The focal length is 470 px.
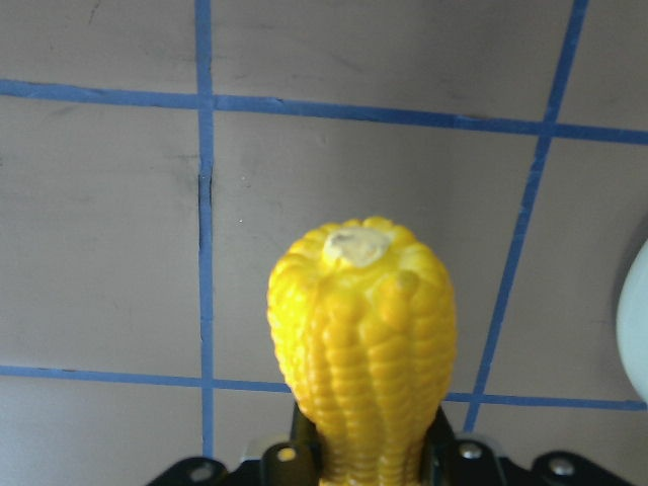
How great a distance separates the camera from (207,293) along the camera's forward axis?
37.8cm

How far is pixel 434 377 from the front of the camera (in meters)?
0.12

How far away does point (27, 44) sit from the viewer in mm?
306

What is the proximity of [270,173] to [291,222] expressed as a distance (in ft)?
0.13

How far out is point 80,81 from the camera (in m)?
0.32

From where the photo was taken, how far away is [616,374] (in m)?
0.41

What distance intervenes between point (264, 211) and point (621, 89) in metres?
0.27

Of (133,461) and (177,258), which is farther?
(133,461)

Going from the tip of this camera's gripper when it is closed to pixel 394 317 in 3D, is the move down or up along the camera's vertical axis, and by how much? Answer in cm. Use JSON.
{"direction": "up", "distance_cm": 4.2}

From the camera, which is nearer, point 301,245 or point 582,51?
point 301,245

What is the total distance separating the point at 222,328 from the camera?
391 mm

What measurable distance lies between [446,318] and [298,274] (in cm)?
3.7

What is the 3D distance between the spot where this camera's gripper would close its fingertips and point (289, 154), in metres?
0.22

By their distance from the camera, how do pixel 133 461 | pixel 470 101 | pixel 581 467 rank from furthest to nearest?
pixel 133 461, pixel 470 101, pixel 581 467

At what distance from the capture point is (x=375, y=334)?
0.11 metres

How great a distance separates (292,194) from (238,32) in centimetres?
11.4

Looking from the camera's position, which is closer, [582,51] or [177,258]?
[582,51]

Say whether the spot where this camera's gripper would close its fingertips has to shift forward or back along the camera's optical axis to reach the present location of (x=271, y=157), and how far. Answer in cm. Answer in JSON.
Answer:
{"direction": "forward", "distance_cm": 17.6}

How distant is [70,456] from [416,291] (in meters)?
0.47

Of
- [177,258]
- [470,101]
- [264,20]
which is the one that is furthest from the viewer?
[177,258]

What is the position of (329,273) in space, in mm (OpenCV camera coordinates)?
(0, 8, 112)

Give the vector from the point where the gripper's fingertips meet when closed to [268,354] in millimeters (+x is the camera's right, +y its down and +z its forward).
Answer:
(-63, 38, 241)

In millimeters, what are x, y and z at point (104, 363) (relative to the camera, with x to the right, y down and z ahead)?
(-192, 105, 402)

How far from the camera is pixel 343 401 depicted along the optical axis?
11.6 centimetres

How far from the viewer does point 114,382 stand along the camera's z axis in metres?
0.41

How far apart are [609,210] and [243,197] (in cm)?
27.7

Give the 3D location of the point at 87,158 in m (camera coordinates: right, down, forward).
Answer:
(-0.172, -0.060, 0.335)
